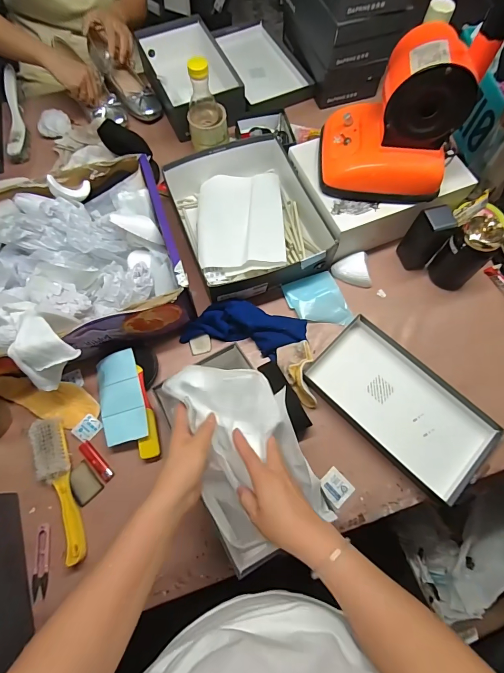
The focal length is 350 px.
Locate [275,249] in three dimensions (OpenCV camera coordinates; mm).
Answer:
(46, -172, 691)

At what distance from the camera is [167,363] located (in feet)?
2.162

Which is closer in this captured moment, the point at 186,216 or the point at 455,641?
the point at 455,641

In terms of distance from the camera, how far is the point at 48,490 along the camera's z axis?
58.4 cm

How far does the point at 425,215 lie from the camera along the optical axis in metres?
0.623

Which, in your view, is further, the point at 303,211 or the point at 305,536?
the point at 303,211

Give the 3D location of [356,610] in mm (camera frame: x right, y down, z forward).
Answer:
(101, 264, 337)

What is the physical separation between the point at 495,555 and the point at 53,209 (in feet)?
4.042

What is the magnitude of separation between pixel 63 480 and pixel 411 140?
2.662ft

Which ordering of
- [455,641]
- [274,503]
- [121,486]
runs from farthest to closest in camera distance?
1. [121,486]
2. [274,503]
3. [455,641]

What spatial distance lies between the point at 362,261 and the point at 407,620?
22.29 inches

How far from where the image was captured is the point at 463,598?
33.23 inches

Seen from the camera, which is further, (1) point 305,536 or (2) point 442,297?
(2) point 442,297

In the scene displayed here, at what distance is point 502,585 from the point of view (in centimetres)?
82.4

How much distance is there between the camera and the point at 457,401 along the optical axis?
1.998 feet

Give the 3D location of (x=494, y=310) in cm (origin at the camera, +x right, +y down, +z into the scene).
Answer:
(47.8, -5.1, 68.9)

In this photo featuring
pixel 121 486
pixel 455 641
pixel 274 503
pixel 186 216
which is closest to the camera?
pixel 455 641

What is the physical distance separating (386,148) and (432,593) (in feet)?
3.036

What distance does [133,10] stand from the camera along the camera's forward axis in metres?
0.978

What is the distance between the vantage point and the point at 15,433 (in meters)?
0.627

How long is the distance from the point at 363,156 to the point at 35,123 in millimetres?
814

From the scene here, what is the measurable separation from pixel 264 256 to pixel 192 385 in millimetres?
301

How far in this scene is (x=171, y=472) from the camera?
15.36 inches
